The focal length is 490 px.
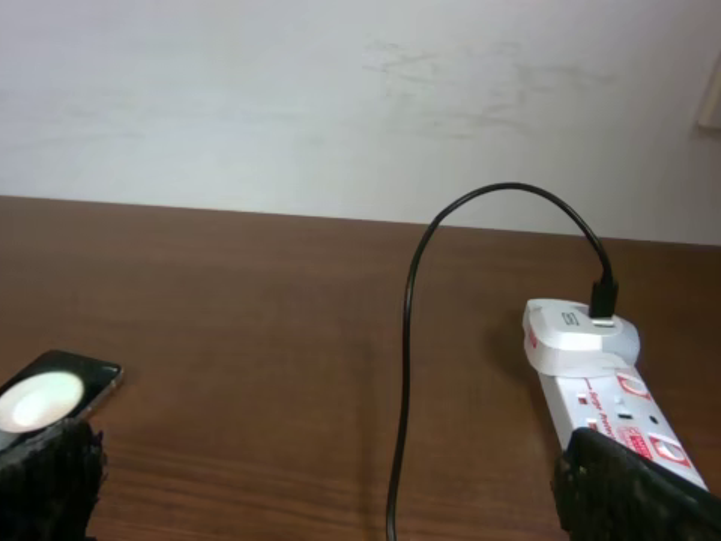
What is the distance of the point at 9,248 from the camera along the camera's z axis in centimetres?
51.7

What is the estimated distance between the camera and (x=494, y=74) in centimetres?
54.3

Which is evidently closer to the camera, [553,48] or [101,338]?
[101,338]

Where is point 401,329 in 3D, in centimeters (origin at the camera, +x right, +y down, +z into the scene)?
(3.5, 5.2, 42.7)

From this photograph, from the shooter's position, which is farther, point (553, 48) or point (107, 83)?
point (107, 83)

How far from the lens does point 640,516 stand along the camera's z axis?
7.4cm

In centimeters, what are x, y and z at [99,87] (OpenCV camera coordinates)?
(-31.6, -22.1, 57.0)

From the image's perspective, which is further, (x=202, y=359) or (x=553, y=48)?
(x=553, y=48)

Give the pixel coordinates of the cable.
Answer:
(406, 346)

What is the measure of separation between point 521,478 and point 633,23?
0.473 m

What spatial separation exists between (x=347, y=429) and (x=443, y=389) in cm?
8.2

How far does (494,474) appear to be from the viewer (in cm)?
30.1

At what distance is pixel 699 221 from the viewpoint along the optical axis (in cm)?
60.9

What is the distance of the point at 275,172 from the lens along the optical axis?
60.8 centimetres

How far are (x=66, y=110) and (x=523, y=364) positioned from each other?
1.963ft

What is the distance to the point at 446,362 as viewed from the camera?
0.393m

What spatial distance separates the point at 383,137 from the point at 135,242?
314 mm

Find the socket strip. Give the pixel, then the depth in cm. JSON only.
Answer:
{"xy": [609, 398], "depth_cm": 32.7}

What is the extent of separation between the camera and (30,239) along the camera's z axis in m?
0.537
